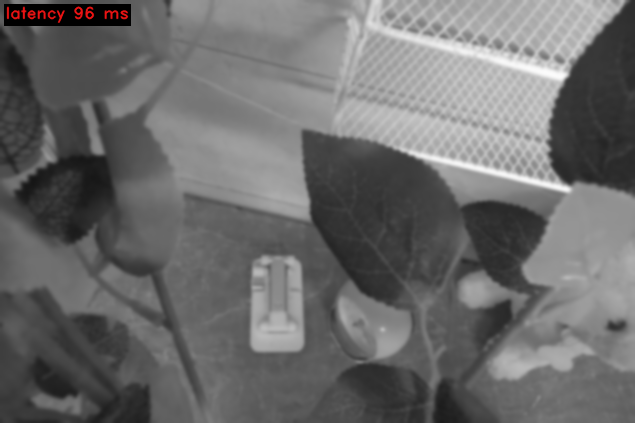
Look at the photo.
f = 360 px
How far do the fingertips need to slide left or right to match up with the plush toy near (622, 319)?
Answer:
right 284 mm
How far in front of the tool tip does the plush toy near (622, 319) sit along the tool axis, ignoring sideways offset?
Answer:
169 mm
